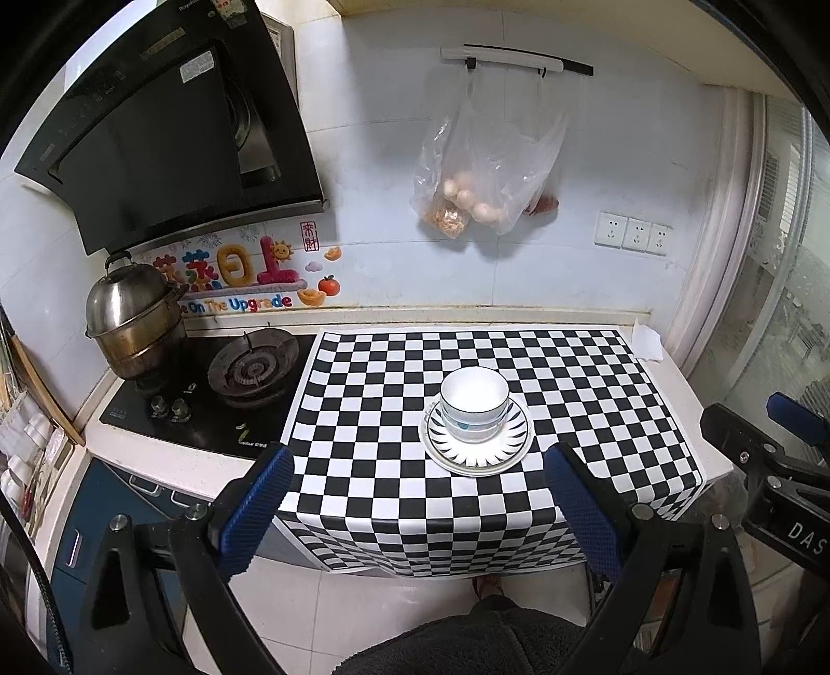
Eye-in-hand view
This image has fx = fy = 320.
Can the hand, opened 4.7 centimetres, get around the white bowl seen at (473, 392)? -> no
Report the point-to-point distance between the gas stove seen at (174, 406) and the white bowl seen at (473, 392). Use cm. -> about 64.2 centimetres
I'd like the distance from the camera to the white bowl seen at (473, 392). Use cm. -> about 48.6 centimetres
